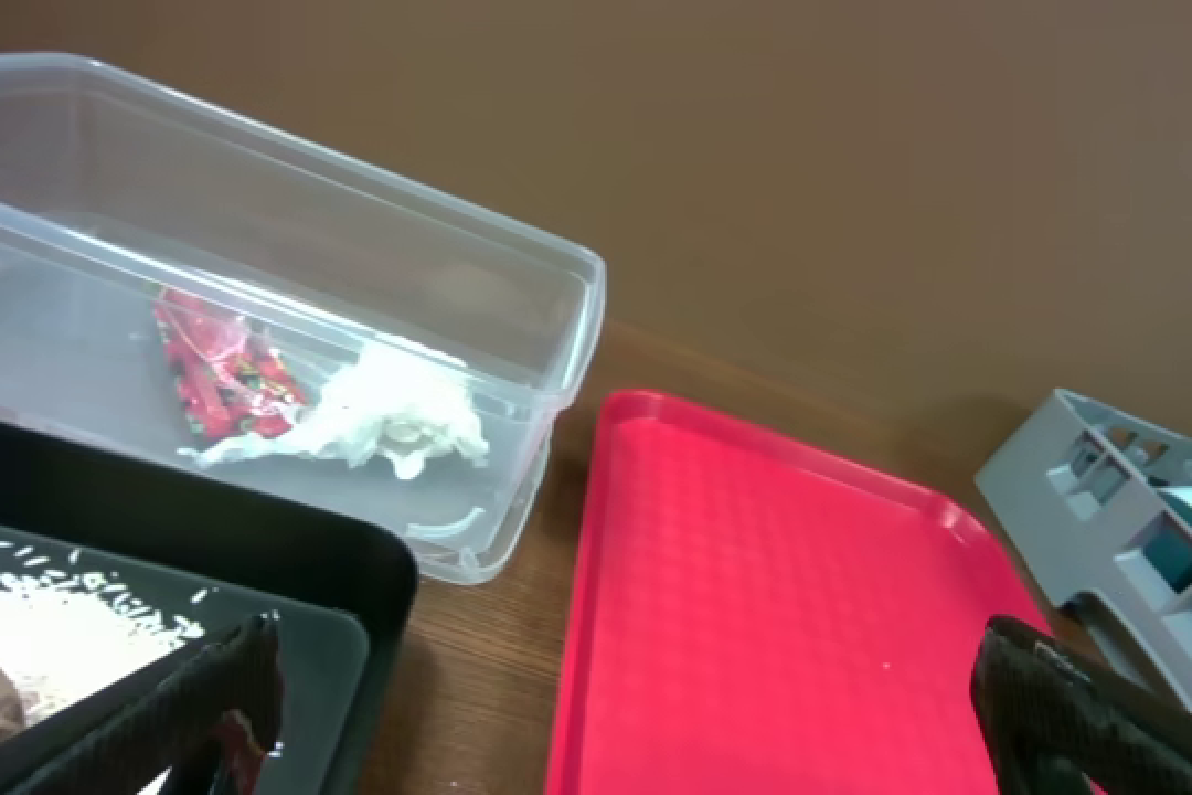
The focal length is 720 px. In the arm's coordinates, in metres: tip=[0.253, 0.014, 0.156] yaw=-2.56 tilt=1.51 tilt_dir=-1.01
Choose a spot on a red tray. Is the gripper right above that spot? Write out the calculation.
Red tray: pixel (791, 588)
Going straight down, the gripper lands: below the picture
Offset right in the picture ≈ 0.160 m
Offset up in the picture ≈ 0.229 m
Picture right, in the arm's axes = (cos(yaw), sin(yaw)) = (cos(-2.56), sin(-2.56)) = (-0.836, -0.549)
Picture up, in the arm's axes = (-sin(yaw), cos(yaw)) = (0.549, -0.836)
Move = offset right × picture right + offset up × picture up = 0.160 × (-0.836, -0.549) + 0.229 × (0.549, -0.836) = (-0.008, -0.279) m
Goal = tip + move = (0.253, 0.014) + (-0.008, -0.279) = (0.245, -0.265) m
Length of the move = √((-0.008)² + (-0.279)²) = 0.279 m
Lined up (within 0.02 m)? 0.279 ≥ 0.02, so no
